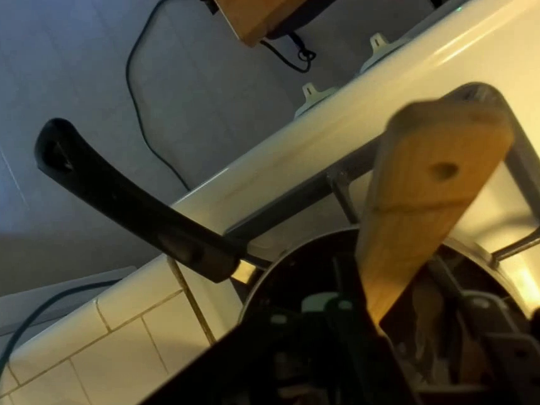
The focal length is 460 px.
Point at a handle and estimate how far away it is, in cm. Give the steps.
Pixel: (72, 164)
Opposite edges: (39, 134), (229, 276)
Span in pixels = √((229 - 39)² + (276 - 134)²) = 237 px
Actual span ≈ 15.3 cm
Distance from the camera = focal length × actual span / span in pixels = 460 × 15.3 / 237 = 29.7 cm
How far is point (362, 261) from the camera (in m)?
0.15
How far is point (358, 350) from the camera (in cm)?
10.0
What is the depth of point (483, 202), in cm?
34.9
